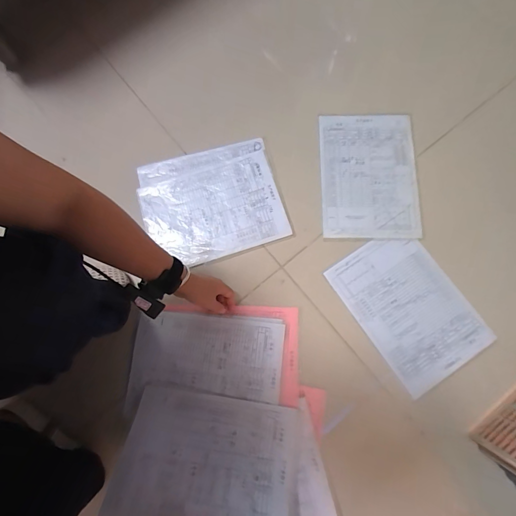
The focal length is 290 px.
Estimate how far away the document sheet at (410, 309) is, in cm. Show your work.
Endpoints: (365, 243), (458, 369)
True size ≈ 31.8 cm
Size in pixels = √((458 − 365)² + (369 − 243)²) = 157 px
Depth = focal length × true size ÷ size in pixels = 290 × 31.8 ÷ 157 = 58.7 cm
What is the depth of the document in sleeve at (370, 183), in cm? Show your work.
Endpoints: (370, 115), (370, 238)
True size ≈ 27.4 cm
Size in pixels = 238 − 115 = 123 px
Depth = focal length × true size ÷ size in pixels = 290 × 27.4 ÷ 123 = 64.6 cm
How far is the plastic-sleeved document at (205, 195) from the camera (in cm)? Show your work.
Endpoints: (143, 224), (275, 182)
True size ≈ 30.4 cm
Size in pixels = √((275 − 143)² + (224 − 182)²) = 139 px
Depth = focal length × true size ÷ size in pixels = 290 × 30.4 ÷ 139 = 63.4 cm
